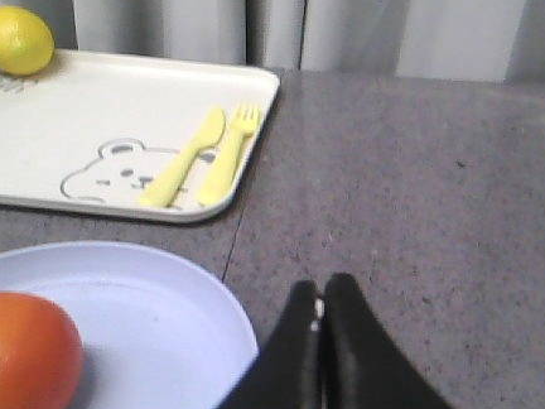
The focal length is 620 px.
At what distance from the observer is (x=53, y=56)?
674 millimetres

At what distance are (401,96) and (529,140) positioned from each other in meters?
0.138

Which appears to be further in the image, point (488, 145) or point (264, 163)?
point (488, 145)

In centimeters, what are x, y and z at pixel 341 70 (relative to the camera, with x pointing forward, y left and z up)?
(70.1, -7.9, 15.4)

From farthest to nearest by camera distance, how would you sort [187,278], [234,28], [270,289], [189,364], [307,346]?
[234,28] → [270,289] → [187,278] → [189,364] → [307,346]

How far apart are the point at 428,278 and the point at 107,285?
198 millimetres

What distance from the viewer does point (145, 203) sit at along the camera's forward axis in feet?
1.474

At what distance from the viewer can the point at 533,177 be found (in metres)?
0.506

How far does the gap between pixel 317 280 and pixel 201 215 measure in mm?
96

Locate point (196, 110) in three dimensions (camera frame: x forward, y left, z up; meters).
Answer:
(0.582, 0.071, 0.088)

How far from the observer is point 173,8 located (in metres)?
0.683

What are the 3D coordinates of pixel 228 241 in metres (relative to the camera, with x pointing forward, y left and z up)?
(0.429, 0.029, -0.025)

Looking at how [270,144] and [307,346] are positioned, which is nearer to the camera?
[307,346]

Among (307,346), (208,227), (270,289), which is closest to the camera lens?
(307,346)

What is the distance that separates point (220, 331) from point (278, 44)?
16.57 inches

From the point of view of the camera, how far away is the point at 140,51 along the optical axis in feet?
2.402

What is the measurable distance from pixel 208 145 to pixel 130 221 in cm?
10.7

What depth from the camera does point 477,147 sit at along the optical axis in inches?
21.54

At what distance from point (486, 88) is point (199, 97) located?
308mm

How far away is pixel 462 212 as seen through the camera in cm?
46.1

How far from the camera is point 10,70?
613 mm

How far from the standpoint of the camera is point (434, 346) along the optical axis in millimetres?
354

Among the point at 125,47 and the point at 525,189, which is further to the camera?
the point at 125,47
